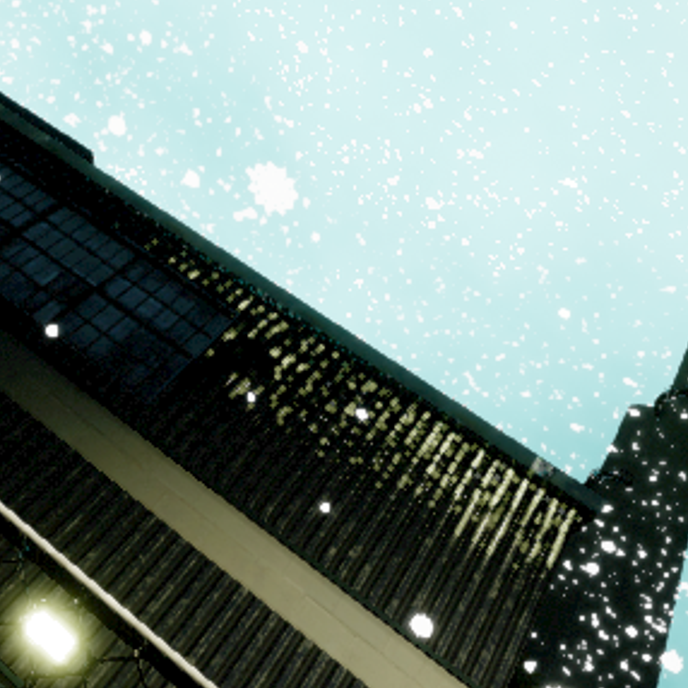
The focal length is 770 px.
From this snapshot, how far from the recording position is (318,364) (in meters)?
8.31

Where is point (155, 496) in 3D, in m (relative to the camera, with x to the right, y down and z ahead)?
(-1.69, 1.29, 7.13)

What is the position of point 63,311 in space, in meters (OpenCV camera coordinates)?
(-3.00, -0.39, 8.21)

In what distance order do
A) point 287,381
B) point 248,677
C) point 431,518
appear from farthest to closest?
point 287,381 → point 431,518 → point 248,677

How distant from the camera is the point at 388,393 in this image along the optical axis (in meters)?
8.28

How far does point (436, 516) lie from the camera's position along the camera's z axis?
7.60 m

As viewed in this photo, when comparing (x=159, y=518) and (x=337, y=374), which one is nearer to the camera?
(x=159, y=518)

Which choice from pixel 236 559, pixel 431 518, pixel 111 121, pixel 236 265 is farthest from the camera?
pixel 236 265

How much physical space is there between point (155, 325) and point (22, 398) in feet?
5.03

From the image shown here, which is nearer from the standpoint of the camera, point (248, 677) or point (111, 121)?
point (111, 121)

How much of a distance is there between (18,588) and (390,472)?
336cm

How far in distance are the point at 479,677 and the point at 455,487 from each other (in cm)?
163

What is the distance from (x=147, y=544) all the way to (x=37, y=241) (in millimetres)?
3831

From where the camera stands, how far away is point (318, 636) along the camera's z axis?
22.2 ft

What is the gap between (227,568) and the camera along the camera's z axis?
6.92 metres

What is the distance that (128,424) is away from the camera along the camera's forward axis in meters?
7.44

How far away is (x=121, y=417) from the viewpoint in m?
7.44

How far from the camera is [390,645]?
6.84 meters

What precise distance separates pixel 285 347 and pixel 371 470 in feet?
5.23

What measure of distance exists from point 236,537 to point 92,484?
136cm

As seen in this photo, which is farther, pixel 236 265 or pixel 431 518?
pixel 236 265

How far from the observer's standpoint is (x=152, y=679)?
6.33 m

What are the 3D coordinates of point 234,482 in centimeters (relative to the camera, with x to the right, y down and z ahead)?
(-102, 120, 737)
